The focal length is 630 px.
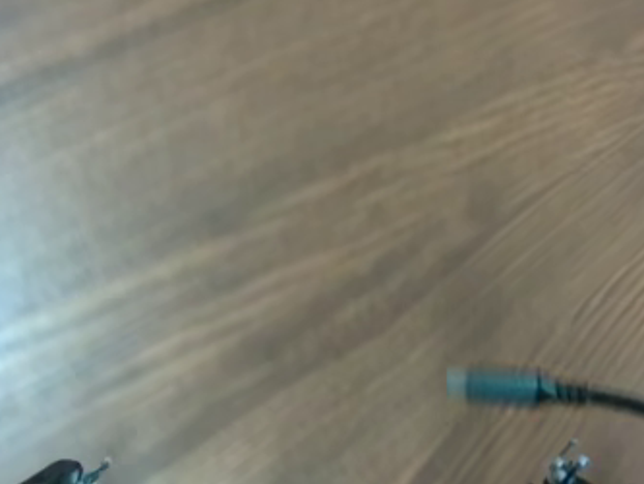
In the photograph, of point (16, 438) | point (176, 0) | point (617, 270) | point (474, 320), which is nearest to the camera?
point (16, 438)

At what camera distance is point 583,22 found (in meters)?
0.546

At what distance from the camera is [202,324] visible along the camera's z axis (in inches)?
11.45

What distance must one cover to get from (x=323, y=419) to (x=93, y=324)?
12.5 cm

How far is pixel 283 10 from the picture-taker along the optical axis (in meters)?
0.357

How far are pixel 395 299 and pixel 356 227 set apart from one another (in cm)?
4.7

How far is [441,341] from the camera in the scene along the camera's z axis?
37.5 centimetres

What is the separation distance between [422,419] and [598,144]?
0.988ft

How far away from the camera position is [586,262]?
47.9 cm

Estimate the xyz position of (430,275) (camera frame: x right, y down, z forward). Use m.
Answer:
(0.066, 0.021, 0.381)

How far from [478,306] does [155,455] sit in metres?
0.224

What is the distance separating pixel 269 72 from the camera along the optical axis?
1.125 ft

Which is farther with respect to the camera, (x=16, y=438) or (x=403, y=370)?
(x=403, y=370)

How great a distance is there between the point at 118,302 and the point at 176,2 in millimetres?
153

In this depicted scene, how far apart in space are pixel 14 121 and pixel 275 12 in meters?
0.156

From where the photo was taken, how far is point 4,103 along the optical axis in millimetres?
261

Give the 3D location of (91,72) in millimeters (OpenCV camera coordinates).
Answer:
(-103, -75, 285)

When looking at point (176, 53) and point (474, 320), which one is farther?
point (474, 320)

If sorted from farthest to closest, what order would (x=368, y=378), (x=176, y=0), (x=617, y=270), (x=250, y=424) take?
(x=617, y=270), (x=368, y=378), (x=176, y=0), (x=250, y=424)

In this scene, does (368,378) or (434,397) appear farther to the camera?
(434,397)

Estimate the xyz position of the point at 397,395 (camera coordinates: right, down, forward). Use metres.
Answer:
(0.042, 0.086, 0.347)

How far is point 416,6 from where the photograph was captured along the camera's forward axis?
42.3 cm

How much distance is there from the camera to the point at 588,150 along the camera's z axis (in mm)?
511
